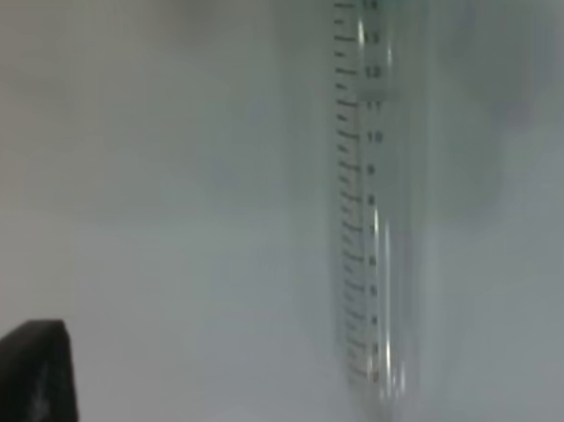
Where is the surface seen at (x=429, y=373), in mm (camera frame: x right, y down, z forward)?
(34, 38, 193)

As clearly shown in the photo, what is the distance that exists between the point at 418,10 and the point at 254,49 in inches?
1.44

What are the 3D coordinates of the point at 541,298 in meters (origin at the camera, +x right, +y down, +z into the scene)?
(0.059, 0.020, 0.187)

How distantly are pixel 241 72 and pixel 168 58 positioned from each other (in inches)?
0.64

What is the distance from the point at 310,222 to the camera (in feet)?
0.614

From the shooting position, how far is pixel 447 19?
175mm

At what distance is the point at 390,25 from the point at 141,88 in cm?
5.6

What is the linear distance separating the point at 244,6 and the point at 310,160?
3.7 centimetres

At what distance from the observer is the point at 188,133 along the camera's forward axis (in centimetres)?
18.5

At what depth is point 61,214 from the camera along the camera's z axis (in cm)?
19.1

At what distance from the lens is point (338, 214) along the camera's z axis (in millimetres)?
186

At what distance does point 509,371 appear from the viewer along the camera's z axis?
0.191 metres

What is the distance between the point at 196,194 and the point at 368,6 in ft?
0.186

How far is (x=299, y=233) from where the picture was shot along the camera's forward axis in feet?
0.617

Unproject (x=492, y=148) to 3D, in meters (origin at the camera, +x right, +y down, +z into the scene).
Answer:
(0.047, -0.014, 0.180)

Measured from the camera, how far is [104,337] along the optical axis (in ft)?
0.648

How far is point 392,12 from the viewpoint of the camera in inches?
6.89

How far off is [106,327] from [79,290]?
1.1 centimetres
